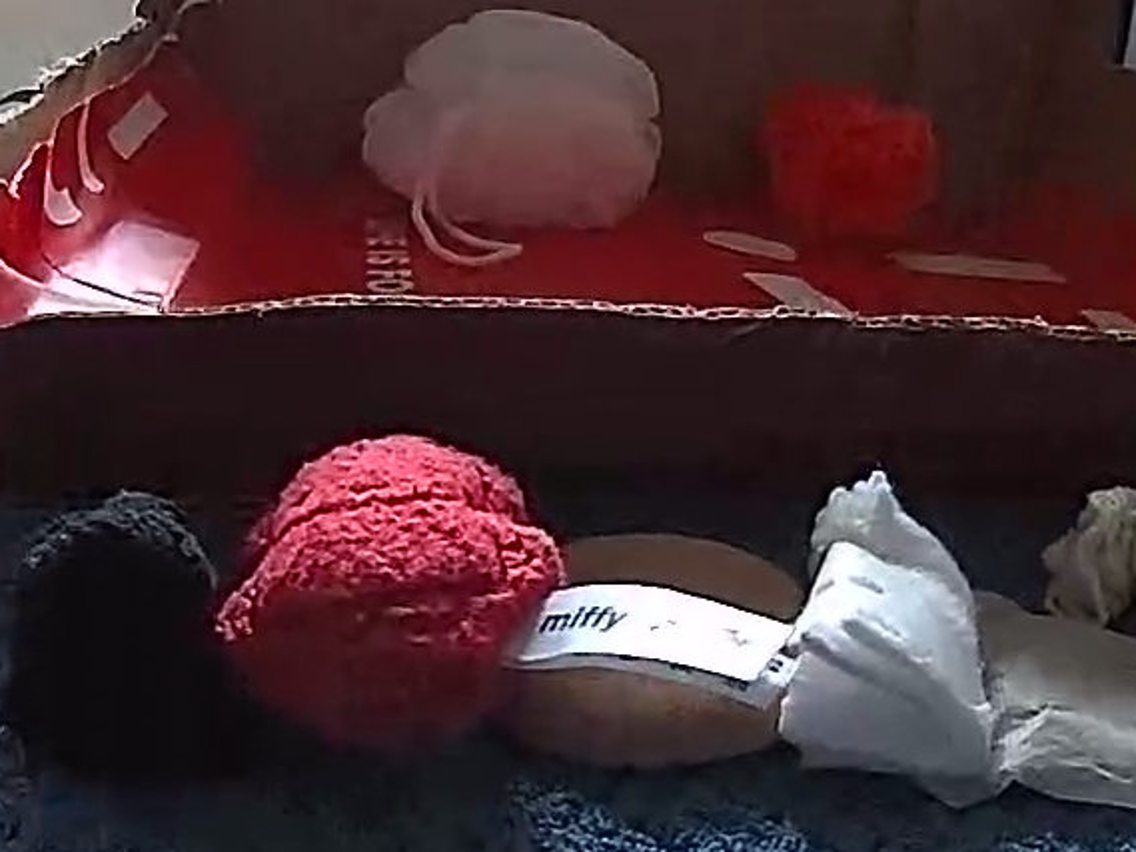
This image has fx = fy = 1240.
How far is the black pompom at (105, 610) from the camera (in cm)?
16.4
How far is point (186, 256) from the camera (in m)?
0.293
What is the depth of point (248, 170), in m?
0.381
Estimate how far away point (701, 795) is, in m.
0.164
